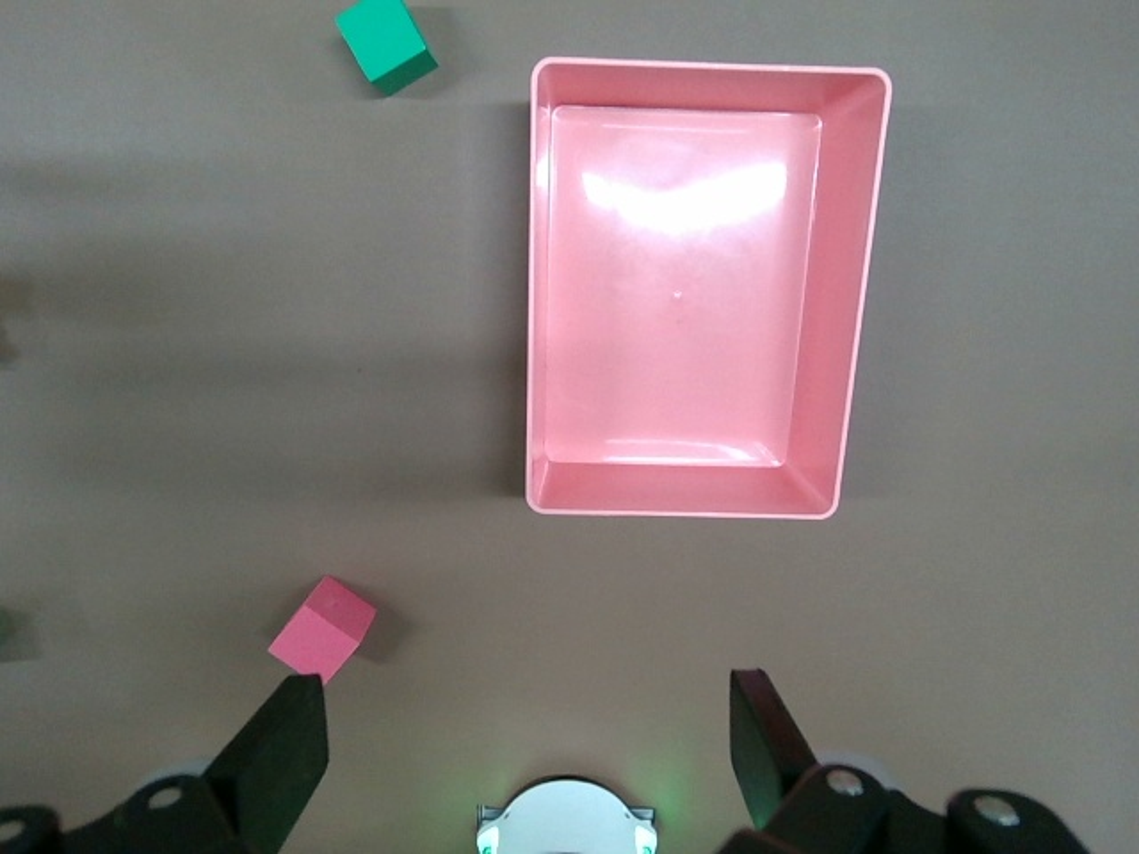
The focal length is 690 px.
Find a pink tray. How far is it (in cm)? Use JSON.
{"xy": [705, 194], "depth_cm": 56.5}
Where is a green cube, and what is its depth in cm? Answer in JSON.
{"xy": [381, 34], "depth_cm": 49.0}
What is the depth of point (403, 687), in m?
0.687
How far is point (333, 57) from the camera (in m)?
0.538
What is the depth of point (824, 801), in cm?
10.0
